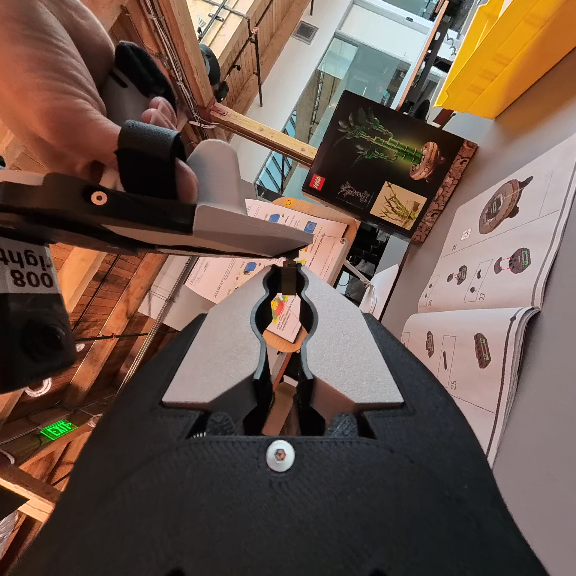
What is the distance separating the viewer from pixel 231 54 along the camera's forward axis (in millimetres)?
3871

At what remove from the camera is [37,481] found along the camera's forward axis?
8.454ft

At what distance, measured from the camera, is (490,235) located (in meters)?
0.30

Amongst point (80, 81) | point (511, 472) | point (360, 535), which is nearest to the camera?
point (360, 535)

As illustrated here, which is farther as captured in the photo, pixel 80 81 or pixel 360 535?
pixel 80 81

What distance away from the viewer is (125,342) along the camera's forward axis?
4746 millimetres

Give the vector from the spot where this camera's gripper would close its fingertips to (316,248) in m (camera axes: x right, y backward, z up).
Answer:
(0.065, -0.387, 0.074)

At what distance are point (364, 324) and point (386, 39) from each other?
7331 mm

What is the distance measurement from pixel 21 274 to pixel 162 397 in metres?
0.13

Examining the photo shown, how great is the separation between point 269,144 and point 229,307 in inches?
143.89

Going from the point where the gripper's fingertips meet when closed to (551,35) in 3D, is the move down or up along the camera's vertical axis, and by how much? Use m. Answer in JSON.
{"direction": "up", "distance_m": 0.297}

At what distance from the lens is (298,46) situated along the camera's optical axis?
482.0 centimetres

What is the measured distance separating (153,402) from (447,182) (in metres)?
0.55

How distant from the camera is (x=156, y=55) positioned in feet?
8.49

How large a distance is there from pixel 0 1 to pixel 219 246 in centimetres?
11.3

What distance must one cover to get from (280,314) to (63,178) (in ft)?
1.47

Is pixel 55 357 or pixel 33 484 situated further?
pixel 33 484

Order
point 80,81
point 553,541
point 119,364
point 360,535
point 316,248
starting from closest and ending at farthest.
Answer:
point 360,535, point 80,81, point 553,541, point 316,248, point 119,364

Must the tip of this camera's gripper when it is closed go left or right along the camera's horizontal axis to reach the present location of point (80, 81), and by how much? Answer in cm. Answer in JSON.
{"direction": "left", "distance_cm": 8.7}

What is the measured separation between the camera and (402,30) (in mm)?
4985

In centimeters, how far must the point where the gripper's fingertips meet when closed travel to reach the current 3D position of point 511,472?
21.2

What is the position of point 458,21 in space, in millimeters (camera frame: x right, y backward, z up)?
(2624, -3718, 4101)

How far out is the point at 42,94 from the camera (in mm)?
93

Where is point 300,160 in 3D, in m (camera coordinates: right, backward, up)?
(0.169, -3.197, 1.689)

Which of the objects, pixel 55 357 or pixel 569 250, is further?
pixel 569 250

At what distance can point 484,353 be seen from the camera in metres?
0.22

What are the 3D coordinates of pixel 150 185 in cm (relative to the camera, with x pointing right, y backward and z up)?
(-6.3, -11.1, 4.7)
